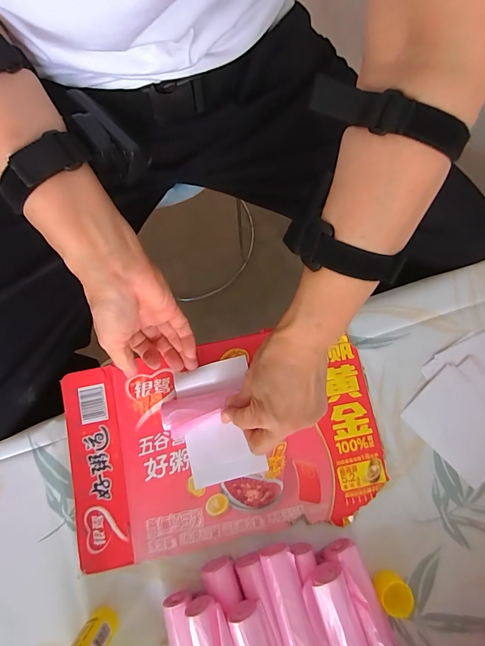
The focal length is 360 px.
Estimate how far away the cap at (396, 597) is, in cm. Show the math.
Edges: (383, 569), (406, 619)
Physical size: about 5.3 cm
Apparent size = sqrt((406 - 383)^2 + (619 - 569)^2) = 55 px
Depth = focal length * physical size / apparent size = 360 * 5.3 / 55 = 34.7 cm
